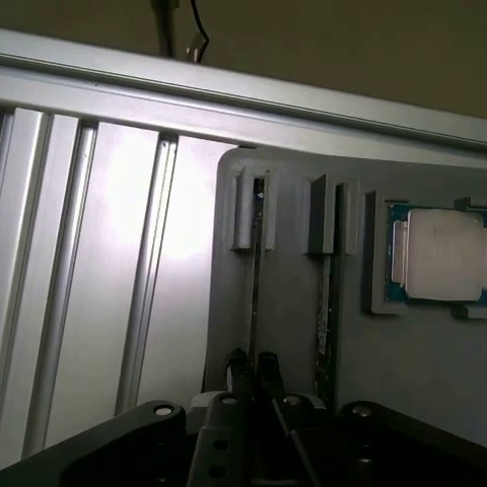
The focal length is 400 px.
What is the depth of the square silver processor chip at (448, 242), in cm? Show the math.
Physical size ≈ 4.2 cm
Opposite edges: (445, 300), (451, 210)
Apparent size = √((451 − 445)² + (300 − 210)²) = 90 px
Distance from the camera = focal length × physical size ÷ apparent size = 400 × 4.2 ÷ 90 = 18.7 cm
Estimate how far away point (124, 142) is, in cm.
19.4
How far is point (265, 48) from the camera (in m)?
1.078
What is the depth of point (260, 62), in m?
1.073
